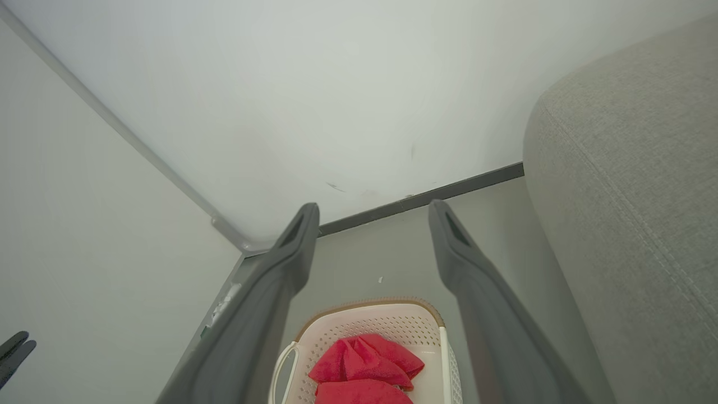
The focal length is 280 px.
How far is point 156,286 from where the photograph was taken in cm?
73.5

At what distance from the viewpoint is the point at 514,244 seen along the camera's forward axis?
602 millimetres

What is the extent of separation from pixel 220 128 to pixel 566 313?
34.29 inches

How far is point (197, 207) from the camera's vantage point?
2.968 feet

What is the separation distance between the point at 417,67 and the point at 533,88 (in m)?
0.251

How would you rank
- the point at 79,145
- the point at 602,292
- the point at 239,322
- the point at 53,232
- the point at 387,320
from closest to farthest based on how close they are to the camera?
the point at 239,322 < the point at 602,292 < the point at 387,320 < the point at 53,232 < the point at 79,145

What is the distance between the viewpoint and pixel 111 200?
27.46 inches

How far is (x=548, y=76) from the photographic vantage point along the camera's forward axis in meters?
0.559

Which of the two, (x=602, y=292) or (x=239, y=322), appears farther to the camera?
(x=602, y=292)

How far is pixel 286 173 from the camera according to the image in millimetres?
816

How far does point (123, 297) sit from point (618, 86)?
39.49 inches

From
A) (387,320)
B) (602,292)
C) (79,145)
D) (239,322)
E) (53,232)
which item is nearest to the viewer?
(239,322)

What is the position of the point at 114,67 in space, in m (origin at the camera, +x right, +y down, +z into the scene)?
(-0.599, -0.324, 0.649)

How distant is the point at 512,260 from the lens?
578 mm

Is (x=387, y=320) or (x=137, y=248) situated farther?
(x=137, y=248)

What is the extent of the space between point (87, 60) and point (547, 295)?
1145 mm

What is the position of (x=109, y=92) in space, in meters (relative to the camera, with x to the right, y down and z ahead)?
(-0.658, -0.283, 0.702)

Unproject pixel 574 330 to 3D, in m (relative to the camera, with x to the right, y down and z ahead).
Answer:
(0.350, 0.214, 0.437)

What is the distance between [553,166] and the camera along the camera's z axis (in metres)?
0.324

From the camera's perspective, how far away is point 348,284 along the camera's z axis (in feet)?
2.498

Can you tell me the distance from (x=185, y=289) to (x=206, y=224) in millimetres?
214

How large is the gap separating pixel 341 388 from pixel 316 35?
25.53 inches
